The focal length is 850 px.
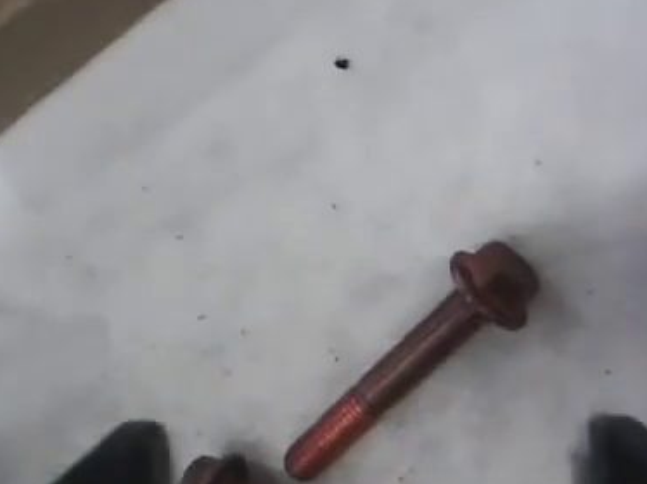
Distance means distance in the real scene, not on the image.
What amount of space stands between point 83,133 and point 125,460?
0.16 meters

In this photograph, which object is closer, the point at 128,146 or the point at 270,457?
the point at 270,457

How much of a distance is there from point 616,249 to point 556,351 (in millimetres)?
25

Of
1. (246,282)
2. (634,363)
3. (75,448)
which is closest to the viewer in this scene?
(634,363)

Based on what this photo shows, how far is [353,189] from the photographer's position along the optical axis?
201 mm

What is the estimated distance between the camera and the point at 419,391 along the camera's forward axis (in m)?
0.19

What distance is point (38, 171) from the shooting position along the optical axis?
250 millimetres

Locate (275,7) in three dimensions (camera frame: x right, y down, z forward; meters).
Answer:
(-0.012, -0.058, 0.213)

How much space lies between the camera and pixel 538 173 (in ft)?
0.59

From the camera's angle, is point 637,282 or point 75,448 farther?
point 75,448

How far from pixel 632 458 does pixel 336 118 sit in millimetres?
123

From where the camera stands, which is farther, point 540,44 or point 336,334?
point 336,334

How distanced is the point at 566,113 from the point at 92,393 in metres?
0.15

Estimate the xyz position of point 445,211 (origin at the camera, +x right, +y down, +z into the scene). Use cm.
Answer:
(2.7, -0.7, 18.9)

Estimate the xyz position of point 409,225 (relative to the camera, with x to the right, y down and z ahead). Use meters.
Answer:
(0.020, -0.004, 0.194)

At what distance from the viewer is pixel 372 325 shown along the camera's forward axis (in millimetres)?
197

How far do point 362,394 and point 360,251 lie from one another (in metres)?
0.03

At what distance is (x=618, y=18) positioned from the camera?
0.17 m

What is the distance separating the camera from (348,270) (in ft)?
0.66

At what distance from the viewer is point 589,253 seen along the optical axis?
174mm

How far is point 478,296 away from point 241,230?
71 mm

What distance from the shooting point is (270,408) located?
0.688ft

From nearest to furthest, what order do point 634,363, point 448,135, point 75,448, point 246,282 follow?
1. point 634,363
2. point 448,135
3. point 246,282
4. point 75,448
